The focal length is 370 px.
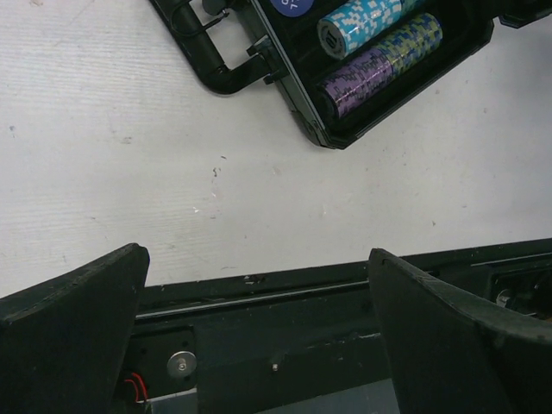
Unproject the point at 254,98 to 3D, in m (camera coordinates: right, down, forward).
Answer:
(-0.021, -0.103, 0.356)

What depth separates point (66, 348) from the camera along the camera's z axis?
92mm

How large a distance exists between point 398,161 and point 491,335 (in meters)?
0.382

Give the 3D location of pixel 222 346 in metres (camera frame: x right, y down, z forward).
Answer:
(-0.057, 0.149, 0.396)

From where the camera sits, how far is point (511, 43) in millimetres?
452

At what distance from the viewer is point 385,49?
343 millimetres

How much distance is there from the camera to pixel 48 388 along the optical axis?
8.4cm

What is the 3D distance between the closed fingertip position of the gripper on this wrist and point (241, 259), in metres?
0.240

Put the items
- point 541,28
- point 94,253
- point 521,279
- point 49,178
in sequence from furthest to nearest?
point 521,279 > point 541,28 > point 94,253 > point 49,178

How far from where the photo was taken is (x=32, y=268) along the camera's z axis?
12.49 inches

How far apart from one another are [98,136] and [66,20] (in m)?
0.092

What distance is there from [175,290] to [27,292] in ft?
0.935

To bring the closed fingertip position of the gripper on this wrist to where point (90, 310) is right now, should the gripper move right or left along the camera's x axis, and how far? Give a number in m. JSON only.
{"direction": "left", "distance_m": 0.044}

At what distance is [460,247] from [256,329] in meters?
0.286

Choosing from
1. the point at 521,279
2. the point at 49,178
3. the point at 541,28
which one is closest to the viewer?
the point at 49,178

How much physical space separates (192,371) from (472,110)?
1.432ft

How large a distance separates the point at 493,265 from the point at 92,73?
0.537 metres

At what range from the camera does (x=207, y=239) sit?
367 mm

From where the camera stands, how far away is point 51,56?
29.2cm

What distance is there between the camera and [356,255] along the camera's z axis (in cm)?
43.4

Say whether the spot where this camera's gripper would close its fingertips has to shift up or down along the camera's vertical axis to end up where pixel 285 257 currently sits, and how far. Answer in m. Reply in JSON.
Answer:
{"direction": "down", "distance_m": 0.035}

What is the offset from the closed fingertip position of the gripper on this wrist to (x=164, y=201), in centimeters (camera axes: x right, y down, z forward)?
(-9.6, -2.4, 19.7)

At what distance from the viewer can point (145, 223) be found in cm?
34.3

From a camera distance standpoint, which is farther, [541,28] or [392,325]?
[541,28]

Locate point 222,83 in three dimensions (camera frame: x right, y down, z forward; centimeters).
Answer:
(-4.7, -10.7, 32.3)

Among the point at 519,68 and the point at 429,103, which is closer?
the point at 429,103
